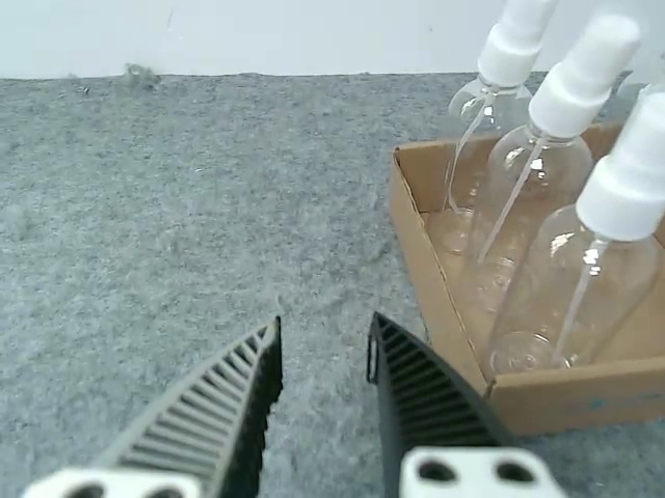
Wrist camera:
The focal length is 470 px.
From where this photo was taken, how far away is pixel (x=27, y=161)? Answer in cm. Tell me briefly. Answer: Somewhere near 36.6 centimeters.
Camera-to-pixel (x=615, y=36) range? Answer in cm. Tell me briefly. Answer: 14.8 centimeters from the camera.
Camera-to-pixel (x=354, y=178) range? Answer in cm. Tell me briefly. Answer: Maybe 35.0 centimeters.
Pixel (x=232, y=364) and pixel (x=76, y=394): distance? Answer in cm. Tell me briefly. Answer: roughly 18.0 centimeters
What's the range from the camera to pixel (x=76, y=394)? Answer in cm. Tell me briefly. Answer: Depth: 24.3 centimeters.
